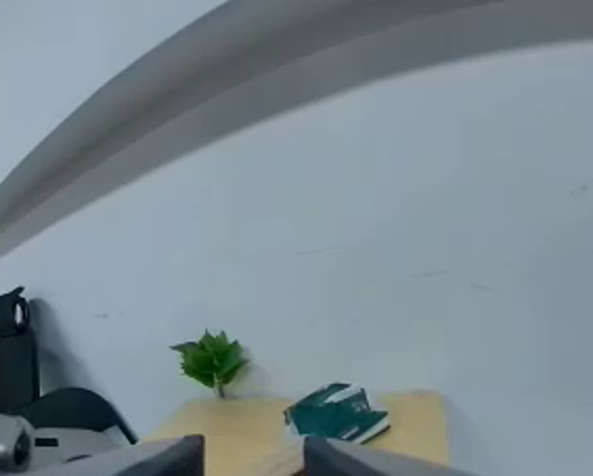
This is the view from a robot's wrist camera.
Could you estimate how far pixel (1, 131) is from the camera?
29.0 in
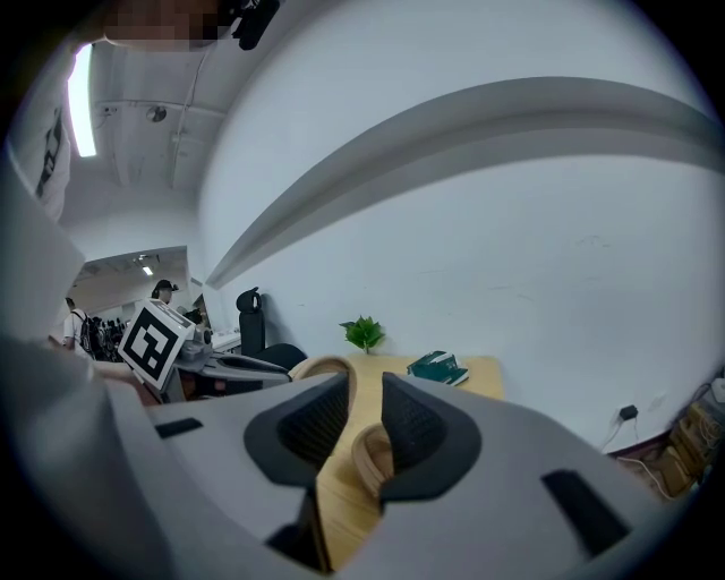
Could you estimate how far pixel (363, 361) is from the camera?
27.5 in
